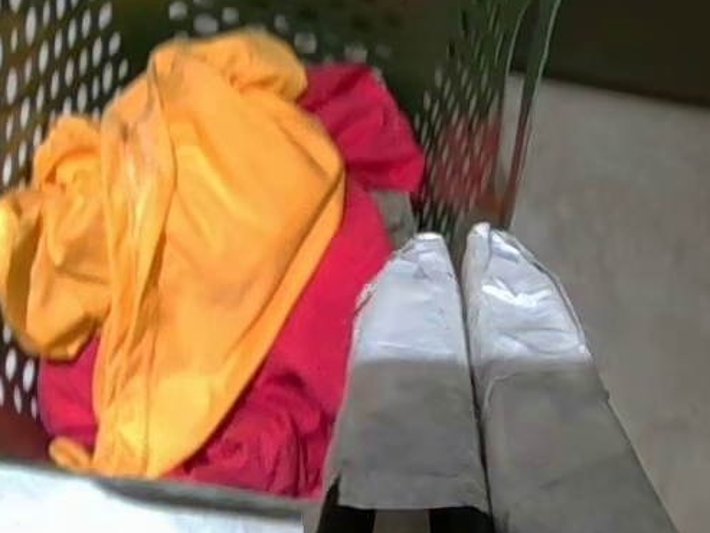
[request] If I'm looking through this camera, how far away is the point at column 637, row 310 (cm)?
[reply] 73.2 centimeters.
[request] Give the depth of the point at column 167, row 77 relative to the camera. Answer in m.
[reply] 0.586 meters.
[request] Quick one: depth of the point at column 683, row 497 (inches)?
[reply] 27.1 inches.
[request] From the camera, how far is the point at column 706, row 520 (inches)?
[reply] 26.9 inches.
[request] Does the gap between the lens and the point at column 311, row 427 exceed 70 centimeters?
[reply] No.
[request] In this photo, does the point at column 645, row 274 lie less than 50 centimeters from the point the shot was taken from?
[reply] No.
